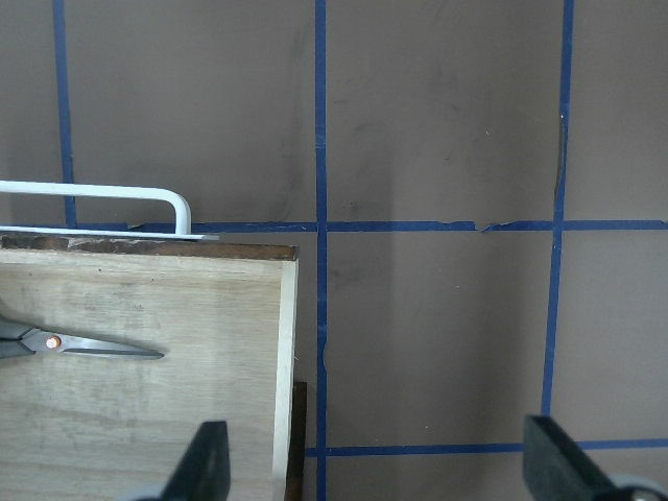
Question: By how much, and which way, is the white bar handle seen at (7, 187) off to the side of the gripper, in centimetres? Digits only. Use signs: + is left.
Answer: 23.1

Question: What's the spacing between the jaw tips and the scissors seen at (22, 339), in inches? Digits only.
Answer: 12.0

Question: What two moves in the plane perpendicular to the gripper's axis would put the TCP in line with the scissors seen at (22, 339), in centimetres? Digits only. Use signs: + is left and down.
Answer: (23.9, 2.3)

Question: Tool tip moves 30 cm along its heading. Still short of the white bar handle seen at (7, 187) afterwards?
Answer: No

